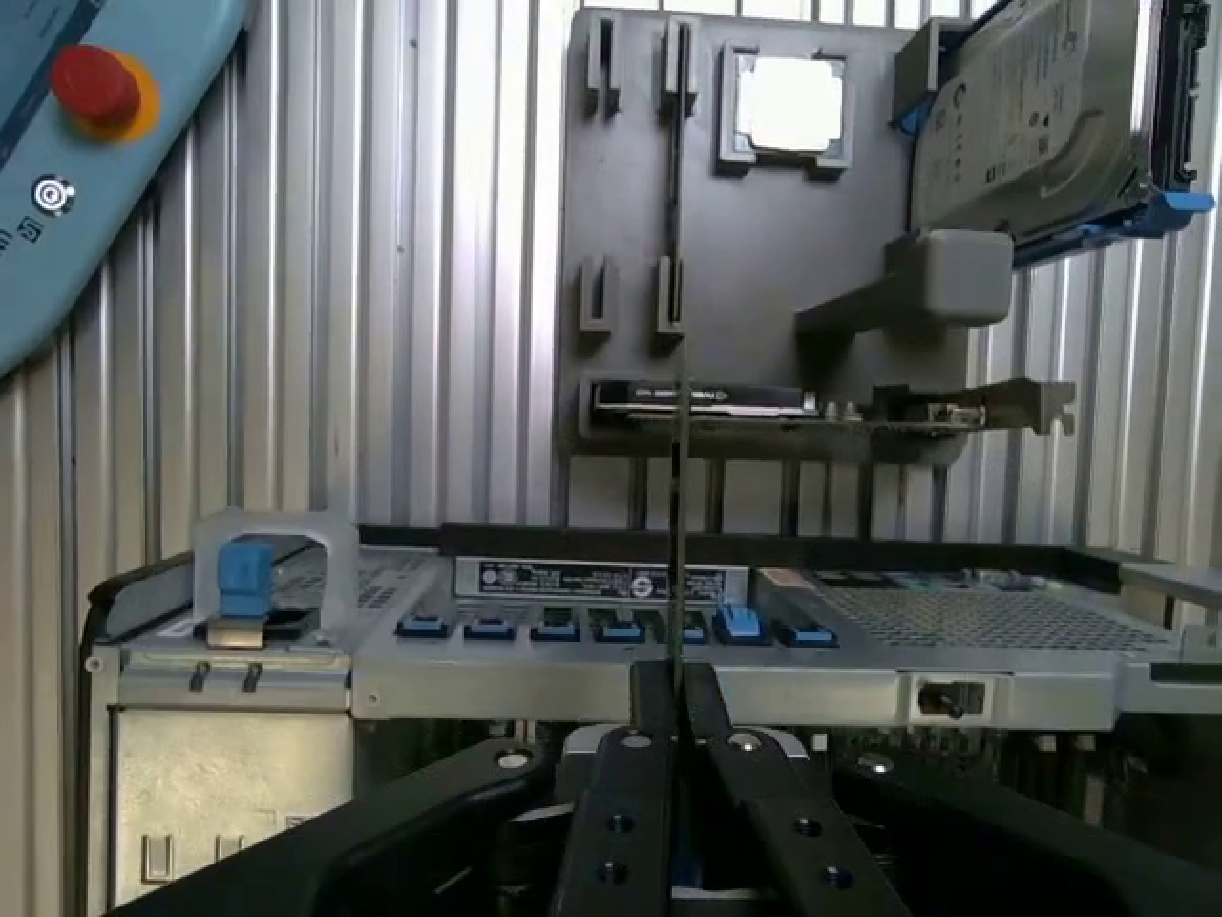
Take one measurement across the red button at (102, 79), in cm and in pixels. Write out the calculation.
Physical size ≈ 2.9 cm
Opposite edges: (70, 112), (120, 62)
Size in pixels = sqrt((120 - 70)^2 + (112 - 62)^2) = 71 px
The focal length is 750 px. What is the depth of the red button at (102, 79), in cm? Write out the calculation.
Depth = focal length * physical size / size in pixels = 750 * 2.9 / 71 = 30.6 cm
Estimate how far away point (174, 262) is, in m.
0.360
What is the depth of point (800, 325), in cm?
37.0
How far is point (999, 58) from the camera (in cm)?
30.0
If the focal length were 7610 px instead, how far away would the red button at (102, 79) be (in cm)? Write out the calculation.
Depth = focal length * physical size / size in pixels = 7610 * 2.9 / 71 = 310.8 cm
